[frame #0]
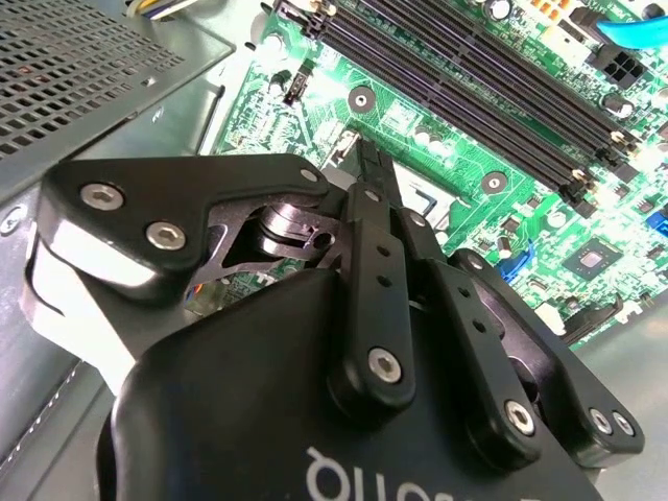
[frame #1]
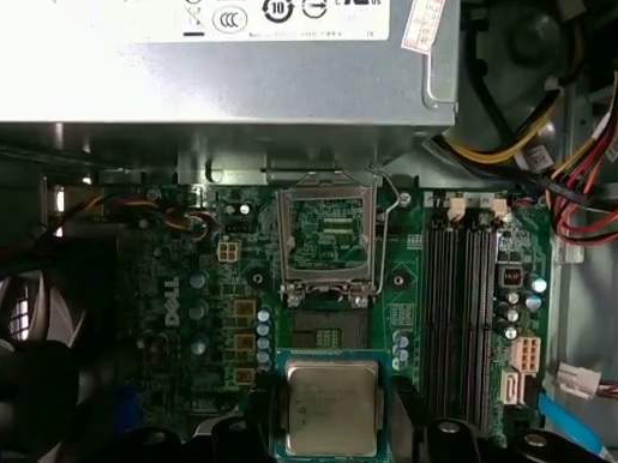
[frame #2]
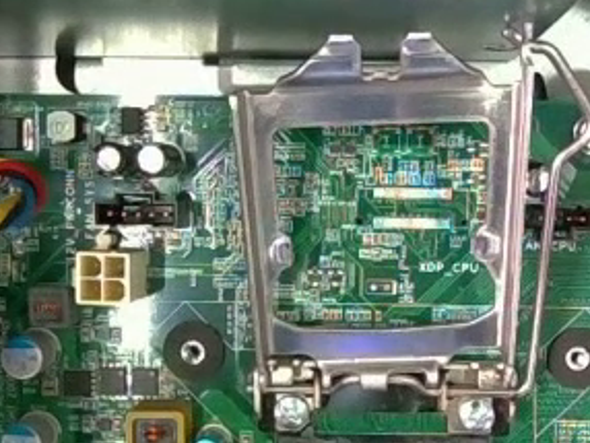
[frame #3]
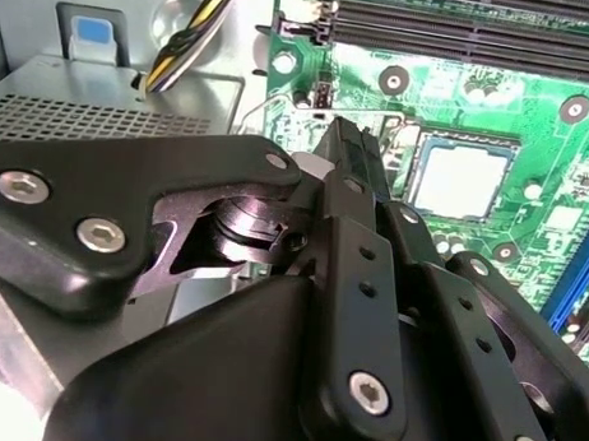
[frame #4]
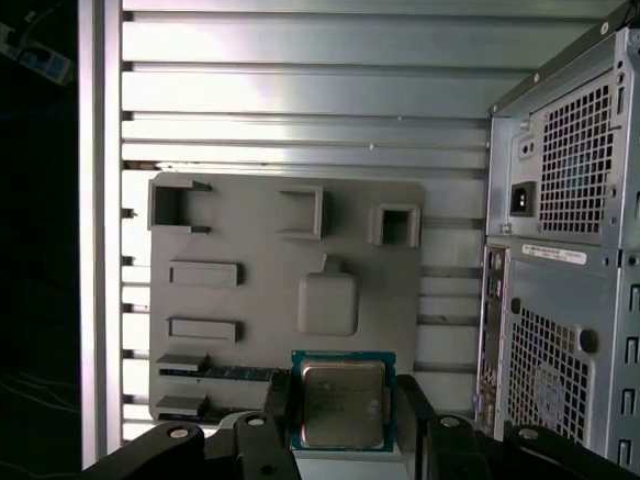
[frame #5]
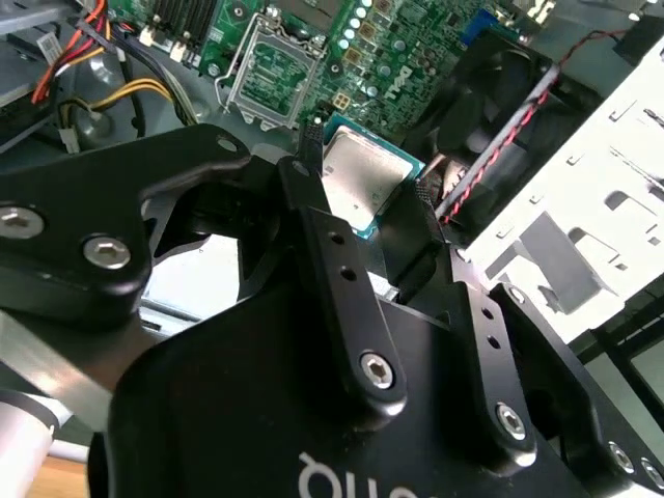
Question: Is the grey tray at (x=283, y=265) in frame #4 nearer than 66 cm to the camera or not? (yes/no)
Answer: yes

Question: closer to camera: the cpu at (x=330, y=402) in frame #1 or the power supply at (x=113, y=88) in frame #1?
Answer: The power supply sits closer.

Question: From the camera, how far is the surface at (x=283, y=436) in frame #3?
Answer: Around 7 cm.

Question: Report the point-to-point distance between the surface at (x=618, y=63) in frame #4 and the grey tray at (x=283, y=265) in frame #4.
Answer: It comes to 25 cm.

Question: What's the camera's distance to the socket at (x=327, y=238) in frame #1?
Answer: Somewhere near 25 cm.

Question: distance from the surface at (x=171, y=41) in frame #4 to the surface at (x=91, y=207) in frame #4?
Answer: Just about 15 cm.

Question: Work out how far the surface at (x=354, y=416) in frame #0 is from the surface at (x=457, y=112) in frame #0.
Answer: That's roughly 15 cm.

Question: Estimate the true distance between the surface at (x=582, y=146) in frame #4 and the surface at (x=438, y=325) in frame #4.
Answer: Around 18 cm.

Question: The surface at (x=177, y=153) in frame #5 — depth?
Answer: 10 cm.

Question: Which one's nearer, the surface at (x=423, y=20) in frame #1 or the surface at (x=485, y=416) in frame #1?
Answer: The surface at (x=423, y=20) in frame #1.

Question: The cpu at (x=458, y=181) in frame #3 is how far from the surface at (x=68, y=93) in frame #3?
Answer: ~16 cm

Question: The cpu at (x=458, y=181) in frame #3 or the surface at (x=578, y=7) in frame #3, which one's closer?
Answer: The surface at (x=578, y=7) in frame #3.

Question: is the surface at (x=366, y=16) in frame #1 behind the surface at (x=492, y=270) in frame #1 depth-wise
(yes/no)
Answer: no

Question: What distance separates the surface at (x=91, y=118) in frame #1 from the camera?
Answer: The surface at (x=91, y=118) in frame #1 sits about 11 cm away.

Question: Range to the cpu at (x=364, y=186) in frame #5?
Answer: Somewhere near 16 cm.

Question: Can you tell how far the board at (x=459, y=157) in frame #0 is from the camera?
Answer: Around 19 cm.

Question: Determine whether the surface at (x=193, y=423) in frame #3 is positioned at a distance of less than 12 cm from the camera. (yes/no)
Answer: yes

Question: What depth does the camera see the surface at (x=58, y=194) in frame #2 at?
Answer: Roughly 16 cm from the viewpoint.

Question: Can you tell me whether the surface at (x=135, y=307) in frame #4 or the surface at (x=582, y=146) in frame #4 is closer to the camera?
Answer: The surface at (x=582, y=146) in frame #4 is nearer the lens.

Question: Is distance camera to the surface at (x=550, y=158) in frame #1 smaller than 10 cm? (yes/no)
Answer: no

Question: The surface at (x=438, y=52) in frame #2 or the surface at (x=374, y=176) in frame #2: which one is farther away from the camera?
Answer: That would be the surface at (x=374, y=176) in frame #2.

